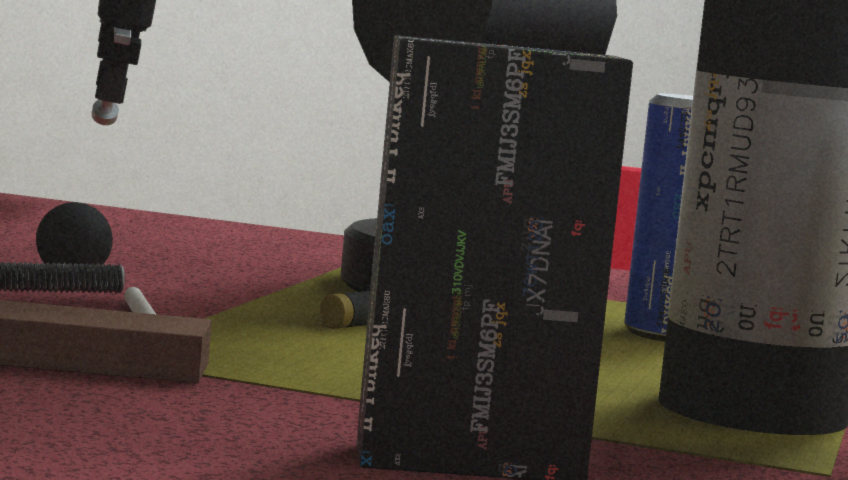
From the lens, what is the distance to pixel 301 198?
458.2cm

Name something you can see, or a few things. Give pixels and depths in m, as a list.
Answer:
- box (492, 259): 0.697 m

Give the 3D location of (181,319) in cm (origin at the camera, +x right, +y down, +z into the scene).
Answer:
(-11.0, 3.6, 84.6)

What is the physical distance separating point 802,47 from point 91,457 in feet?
1.15

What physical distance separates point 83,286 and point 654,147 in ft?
1.04

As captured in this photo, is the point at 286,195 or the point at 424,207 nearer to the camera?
the point at 424,207

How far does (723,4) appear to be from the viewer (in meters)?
0.82

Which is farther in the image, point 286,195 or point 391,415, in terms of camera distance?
point 286,195

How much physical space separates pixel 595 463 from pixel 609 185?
0.397 feet

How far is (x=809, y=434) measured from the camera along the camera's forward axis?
32.65 inches

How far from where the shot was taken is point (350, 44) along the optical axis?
4580mm

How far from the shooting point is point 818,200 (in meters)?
0.81

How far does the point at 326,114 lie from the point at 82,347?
3784 millimetres

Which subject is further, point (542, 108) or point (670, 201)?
point (670, 201)

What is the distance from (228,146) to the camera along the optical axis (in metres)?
4.46

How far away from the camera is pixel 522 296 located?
0.70 metres

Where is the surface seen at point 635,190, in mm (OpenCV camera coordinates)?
(344, -81, 3024)

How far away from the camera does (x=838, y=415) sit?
0.84m
